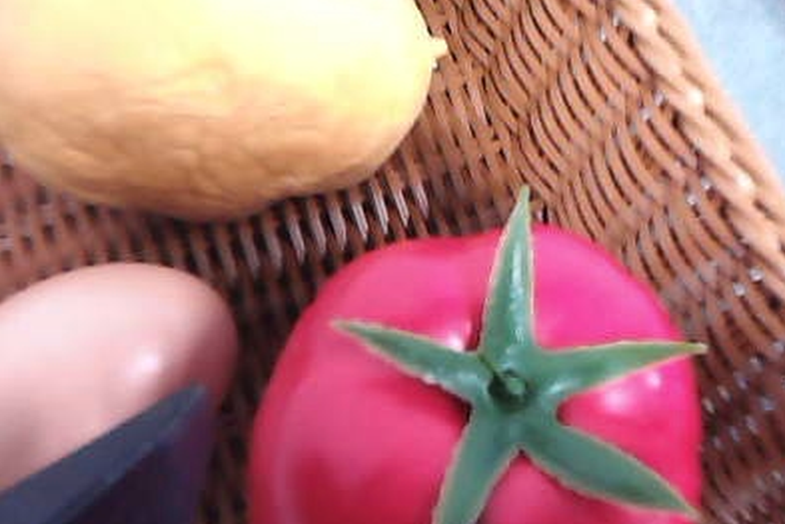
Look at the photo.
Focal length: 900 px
- Give me the side offset to the tomato near column 480, row 449, measured from the fingertips.
- 7 millimetres to the left
- Side of the egg near column 60, row 367 with respect to the end effector: left or right?
[1] left [2] right
- 1
- How far is the tomato near column 480, row 449 displaced vertically from the end effector's aim, in the end effector frame?
- 12 millimetres down
